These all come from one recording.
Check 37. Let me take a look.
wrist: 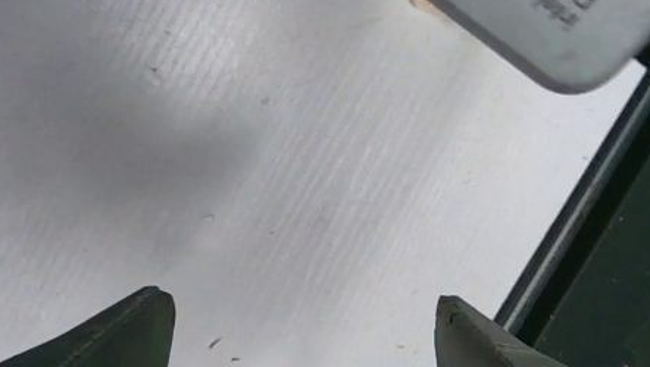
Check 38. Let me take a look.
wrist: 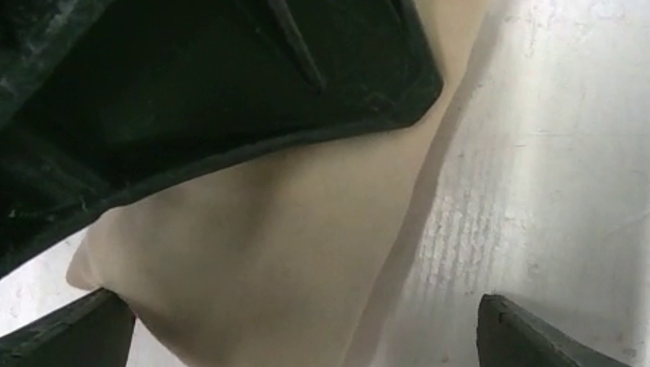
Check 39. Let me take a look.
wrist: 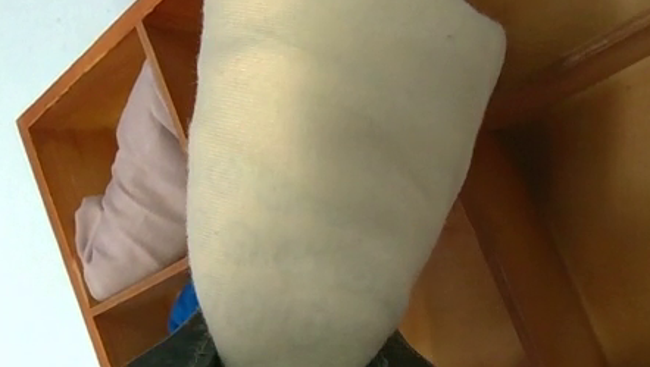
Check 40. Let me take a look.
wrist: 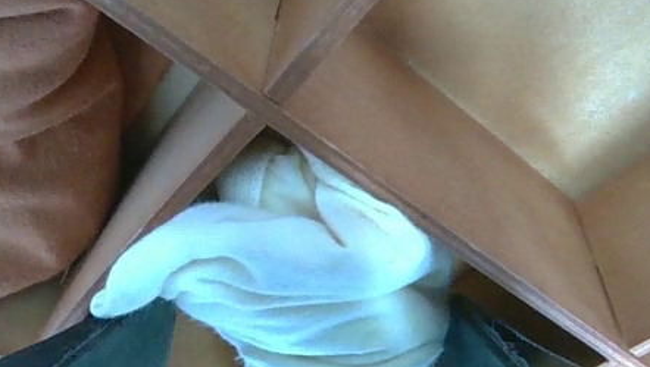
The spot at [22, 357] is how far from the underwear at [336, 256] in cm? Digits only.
5.2
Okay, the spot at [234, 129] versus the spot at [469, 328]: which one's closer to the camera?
spot at [234, 129]
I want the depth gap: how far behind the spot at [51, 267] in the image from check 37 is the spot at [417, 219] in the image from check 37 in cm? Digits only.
6.0
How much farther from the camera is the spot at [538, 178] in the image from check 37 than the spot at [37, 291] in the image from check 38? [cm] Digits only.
7.1
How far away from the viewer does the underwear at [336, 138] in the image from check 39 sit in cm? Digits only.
9.6
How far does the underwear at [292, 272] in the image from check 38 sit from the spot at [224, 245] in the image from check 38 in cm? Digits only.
1.5
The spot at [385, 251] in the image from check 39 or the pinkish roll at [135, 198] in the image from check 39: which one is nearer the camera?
spot at [385, 251] in the image from check 39
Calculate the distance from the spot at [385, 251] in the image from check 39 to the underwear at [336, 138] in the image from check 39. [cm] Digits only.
1.9
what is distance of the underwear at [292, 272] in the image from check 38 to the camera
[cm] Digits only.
12.9
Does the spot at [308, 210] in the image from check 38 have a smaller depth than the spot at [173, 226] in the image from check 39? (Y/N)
Y
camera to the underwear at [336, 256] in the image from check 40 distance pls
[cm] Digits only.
10.5
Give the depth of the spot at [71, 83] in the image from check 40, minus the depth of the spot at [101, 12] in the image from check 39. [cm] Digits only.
-18.8
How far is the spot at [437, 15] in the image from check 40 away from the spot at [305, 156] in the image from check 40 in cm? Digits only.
4.5
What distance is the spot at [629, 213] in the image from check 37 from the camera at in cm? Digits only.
30.5
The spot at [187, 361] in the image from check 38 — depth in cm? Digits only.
12.9
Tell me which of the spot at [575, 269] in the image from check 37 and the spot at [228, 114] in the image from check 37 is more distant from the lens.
spot at [575, 269] in the image from check 37
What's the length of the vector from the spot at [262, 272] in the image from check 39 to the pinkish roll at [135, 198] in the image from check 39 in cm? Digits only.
15.9
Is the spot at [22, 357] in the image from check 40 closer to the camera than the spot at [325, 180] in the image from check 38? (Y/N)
Y
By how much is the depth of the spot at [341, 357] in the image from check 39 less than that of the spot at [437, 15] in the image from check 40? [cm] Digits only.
3.4
